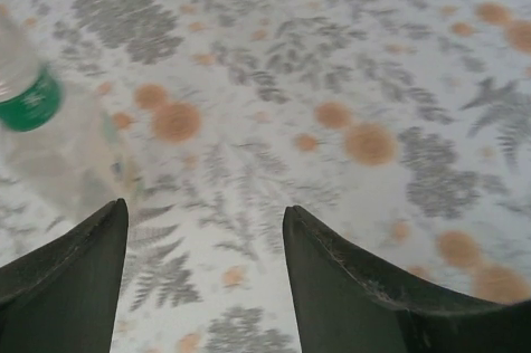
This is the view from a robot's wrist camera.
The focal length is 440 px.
Exercise: find the lateral displacement from the fingertips to the bottle.

Should be 85 mm left.

Camera distance of the bottle?

About 259 mm from the camera.

